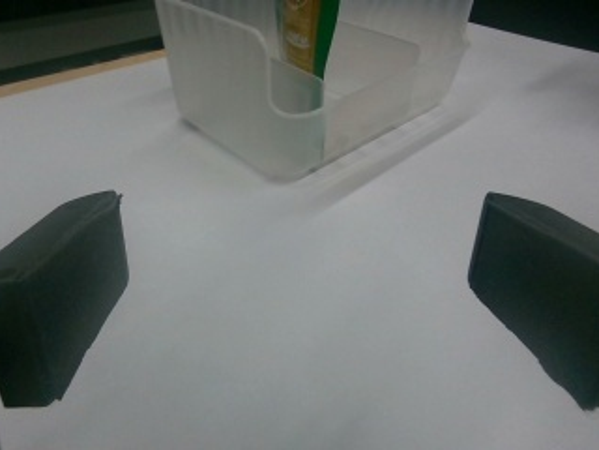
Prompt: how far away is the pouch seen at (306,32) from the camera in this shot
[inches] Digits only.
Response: 9.4

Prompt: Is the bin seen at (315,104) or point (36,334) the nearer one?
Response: point (36,334)

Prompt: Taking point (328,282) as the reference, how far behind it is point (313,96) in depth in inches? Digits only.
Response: 1.5

